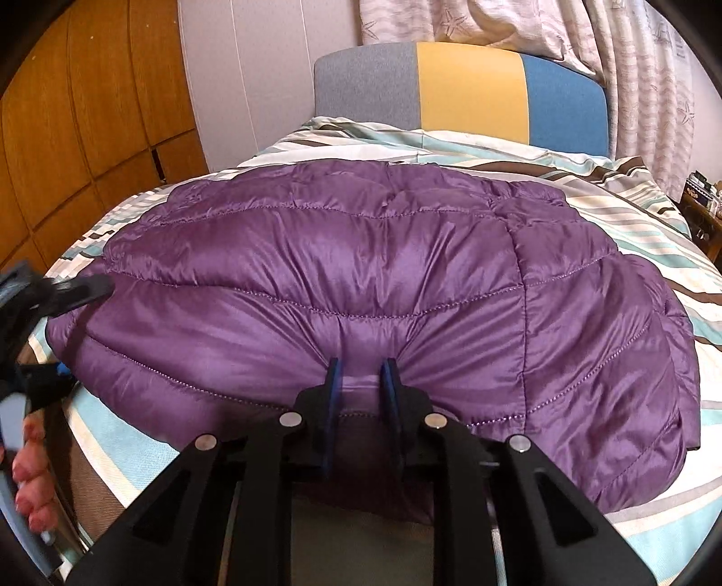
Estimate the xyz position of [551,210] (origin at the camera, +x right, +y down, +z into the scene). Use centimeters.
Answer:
(14.9, -7.1, 17.0)

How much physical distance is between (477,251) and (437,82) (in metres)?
0.912

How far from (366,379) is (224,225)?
4.62 inches

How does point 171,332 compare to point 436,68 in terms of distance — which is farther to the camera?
point 436,68

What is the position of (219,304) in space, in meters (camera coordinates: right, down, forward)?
(-0.067, 0.001, 0.120)

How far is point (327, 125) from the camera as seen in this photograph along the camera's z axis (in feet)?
2.585

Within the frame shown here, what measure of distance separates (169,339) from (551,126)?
1.112 m

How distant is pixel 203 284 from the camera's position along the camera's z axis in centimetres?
13.1

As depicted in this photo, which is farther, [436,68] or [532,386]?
[436,68]

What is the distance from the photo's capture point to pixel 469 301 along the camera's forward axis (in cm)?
11.7

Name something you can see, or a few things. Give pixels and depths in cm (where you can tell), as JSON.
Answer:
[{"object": "purple quilted jacket", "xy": [383, 280], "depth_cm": 12.5}, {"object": "striped bed", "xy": [641, 208]}]

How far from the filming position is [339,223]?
14.1cm

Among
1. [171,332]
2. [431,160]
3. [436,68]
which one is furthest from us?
[436,68]

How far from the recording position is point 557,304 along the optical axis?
0.369ft

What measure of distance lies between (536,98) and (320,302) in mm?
1046

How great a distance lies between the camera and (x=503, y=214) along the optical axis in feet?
0.528

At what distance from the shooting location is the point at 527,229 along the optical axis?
0.141m

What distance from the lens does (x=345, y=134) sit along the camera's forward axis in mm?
752
